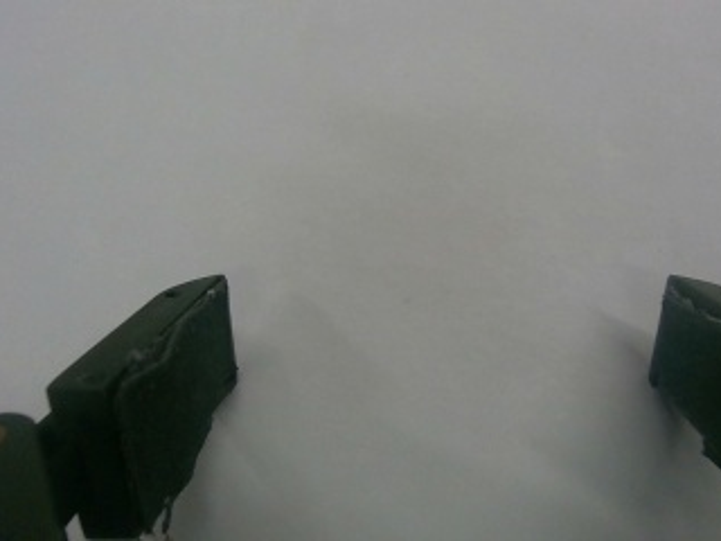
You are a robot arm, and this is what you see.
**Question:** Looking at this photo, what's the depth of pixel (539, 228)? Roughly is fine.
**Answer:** It's roughly 0.13 m from the lens.

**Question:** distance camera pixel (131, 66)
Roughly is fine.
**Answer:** Somewhere near 0.16 m.

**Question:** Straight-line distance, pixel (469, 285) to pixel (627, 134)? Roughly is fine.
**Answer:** That's roughly 0.07 m.

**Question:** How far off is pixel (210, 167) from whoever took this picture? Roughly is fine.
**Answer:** Estimated at 0.14 m.

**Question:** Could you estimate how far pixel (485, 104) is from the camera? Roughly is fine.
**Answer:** About 0.15 m from the camera.

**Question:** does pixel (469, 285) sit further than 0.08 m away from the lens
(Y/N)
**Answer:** Y

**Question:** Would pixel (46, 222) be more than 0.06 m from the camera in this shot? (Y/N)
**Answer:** Y

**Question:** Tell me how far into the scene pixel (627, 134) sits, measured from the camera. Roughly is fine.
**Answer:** Estimated at 0.13 m.

